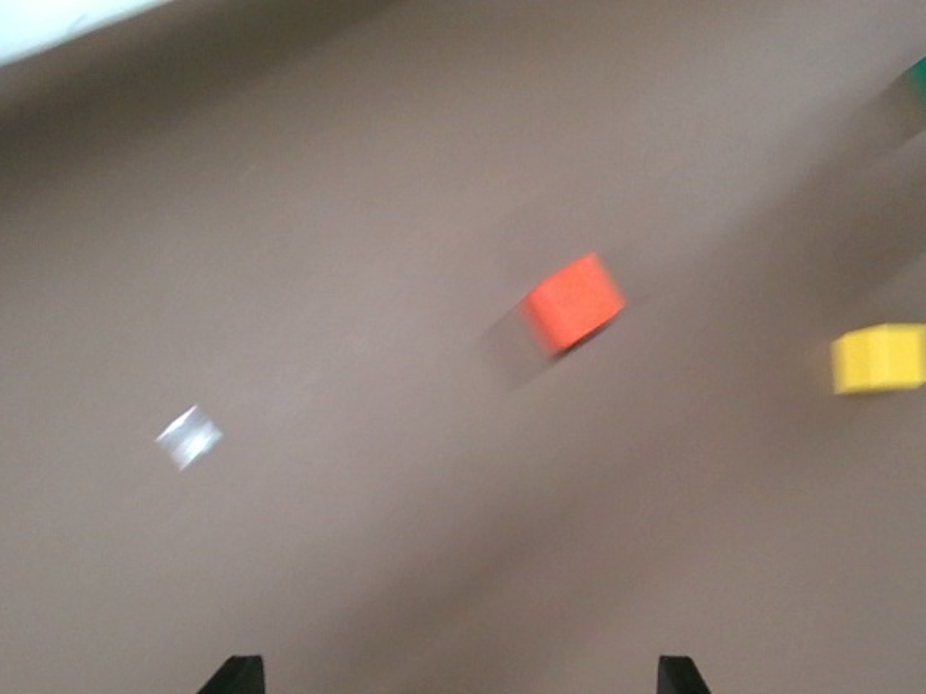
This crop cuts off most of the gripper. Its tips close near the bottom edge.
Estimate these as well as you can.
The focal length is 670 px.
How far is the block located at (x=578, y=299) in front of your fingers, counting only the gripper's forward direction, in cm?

34.1cm.

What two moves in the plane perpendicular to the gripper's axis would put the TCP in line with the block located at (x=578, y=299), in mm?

63mm right, 122mm up.

